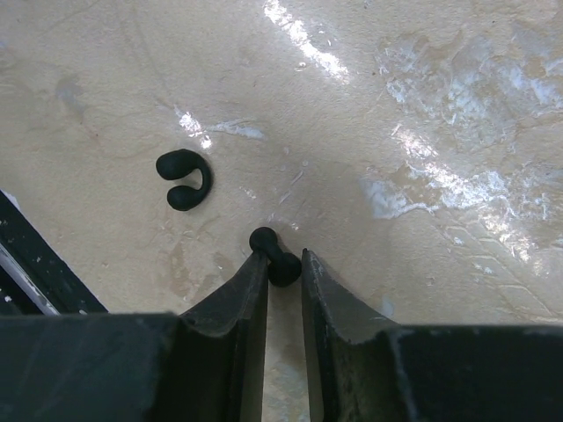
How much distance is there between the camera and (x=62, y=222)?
182mm

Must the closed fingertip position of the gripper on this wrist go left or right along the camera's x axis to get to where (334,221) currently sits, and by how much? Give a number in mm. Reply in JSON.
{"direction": "right", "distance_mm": 21}

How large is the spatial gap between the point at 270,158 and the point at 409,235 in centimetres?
6.8

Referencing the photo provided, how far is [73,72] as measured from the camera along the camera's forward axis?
0.561 ft

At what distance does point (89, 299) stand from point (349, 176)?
0.500 ft

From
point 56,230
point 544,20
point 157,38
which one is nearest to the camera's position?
point 544,20

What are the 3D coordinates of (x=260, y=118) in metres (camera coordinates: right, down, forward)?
(-0.012, -0.043, 0.153)

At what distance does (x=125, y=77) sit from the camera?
0.165 metres

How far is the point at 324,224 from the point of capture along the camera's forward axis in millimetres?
151

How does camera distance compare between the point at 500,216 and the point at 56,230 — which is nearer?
the point at 500,216

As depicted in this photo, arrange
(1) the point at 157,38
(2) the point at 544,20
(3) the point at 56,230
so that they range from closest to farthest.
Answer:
(2) the point at 544,20 < (1) the point at 157,38 < (3) the point at 56,230

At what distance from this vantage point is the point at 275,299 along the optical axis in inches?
6.28

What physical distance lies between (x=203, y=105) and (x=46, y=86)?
8.9 centimetres

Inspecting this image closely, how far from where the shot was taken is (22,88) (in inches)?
7.03

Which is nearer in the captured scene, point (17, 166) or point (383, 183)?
point (383, 183)

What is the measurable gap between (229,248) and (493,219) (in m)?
0.113

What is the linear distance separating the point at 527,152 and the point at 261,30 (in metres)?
0.119

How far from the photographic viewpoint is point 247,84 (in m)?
0.152

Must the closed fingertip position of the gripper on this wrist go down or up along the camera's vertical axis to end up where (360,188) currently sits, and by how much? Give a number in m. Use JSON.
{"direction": "up", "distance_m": 0.030}

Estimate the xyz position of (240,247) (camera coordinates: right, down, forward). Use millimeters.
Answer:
(-22, 14, 161)

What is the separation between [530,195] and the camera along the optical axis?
0.433 feet

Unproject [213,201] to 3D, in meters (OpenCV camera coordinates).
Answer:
(-0.035, -0.007, 0.162)

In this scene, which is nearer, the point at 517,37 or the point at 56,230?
the point at 517,37

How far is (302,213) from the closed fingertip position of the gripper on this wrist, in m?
0.021

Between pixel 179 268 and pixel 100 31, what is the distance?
12.1cm

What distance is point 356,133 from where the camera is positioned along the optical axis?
5.68 inches

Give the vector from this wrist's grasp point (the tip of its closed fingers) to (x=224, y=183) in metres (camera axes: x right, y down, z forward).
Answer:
(-0.028, -0.033, 0.010)
